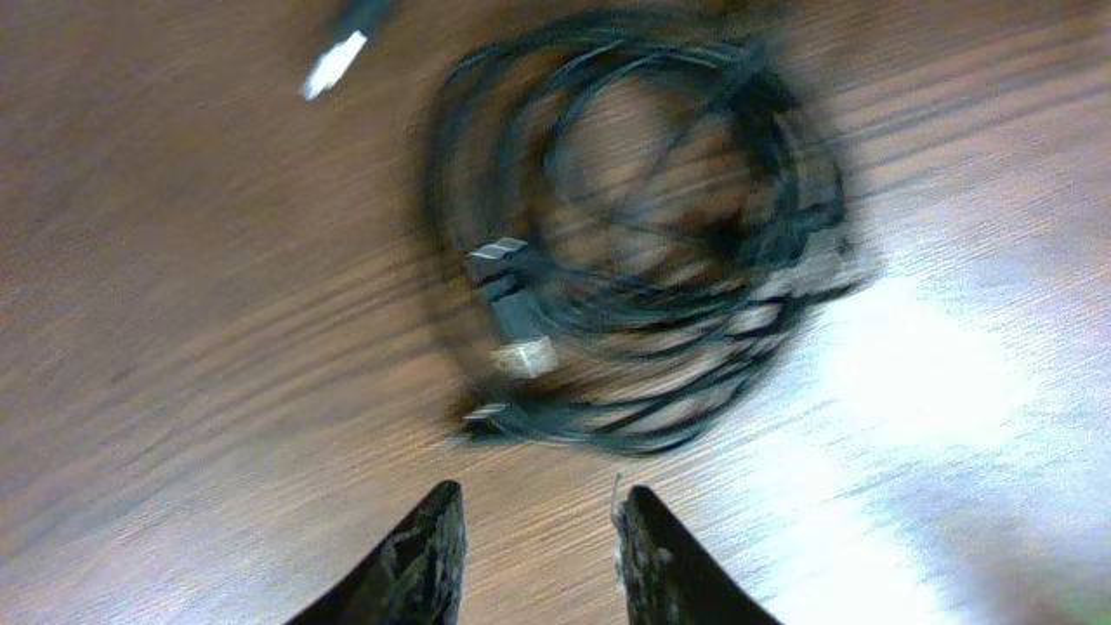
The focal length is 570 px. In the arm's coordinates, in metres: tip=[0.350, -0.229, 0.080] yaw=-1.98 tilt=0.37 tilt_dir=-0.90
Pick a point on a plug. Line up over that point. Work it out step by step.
Plug: at (349, 32)
Spot straight below the gripper: (504, 381)
Gap right in the picture ≈ -0.043 m
Gap up in the picture ≈ 0.102 m
Picture right, in the arm's axes = (cos(yaw), sin(yaw)) = (cos(-1.98), sin(-1.98)) = (-0.398, -0.917)
Picture up, in the arm's axes = (-sin(yaw), cos(yaw)) = (0.917, -0.398)
Move = gap right × picture right + gap up × picture up = -0.043 × (-0.398, -0.917) + 0.102 × (0.917, -0.398) = (0.111, -0.001) m
Goal = tip + move = (0.350, -0.229) + (0.111, -0.001) = (0.461, -0.230) m
Distance to move = √(0.111² + (-0.001)²) = 0.111 m
Lined up before moving (within 0.02 m)? 0.111 ≥ 0.02, so no
